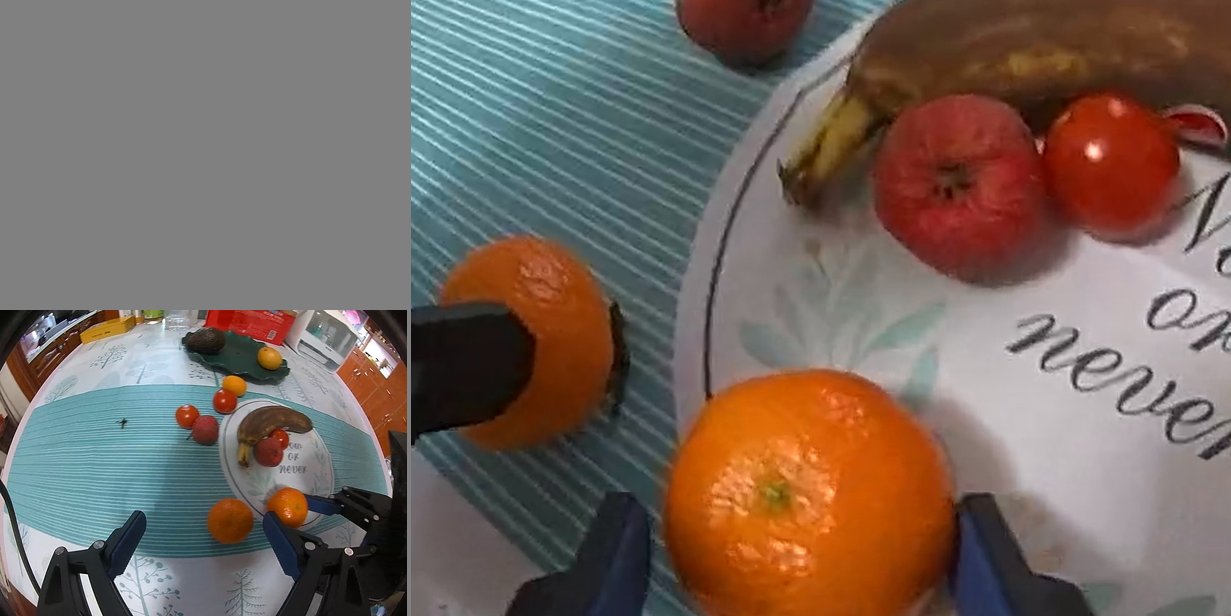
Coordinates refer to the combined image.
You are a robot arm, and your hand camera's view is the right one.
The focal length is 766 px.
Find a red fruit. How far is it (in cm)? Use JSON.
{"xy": [957, 191], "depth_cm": 12.9}
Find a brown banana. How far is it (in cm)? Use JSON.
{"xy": [1158, 65], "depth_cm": 13.1}
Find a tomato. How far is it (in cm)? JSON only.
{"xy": [1107, 165], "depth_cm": 13.1}
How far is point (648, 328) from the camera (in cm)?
15.9
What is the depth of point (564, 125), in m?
0.190
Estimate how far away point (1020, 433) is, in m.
0.135
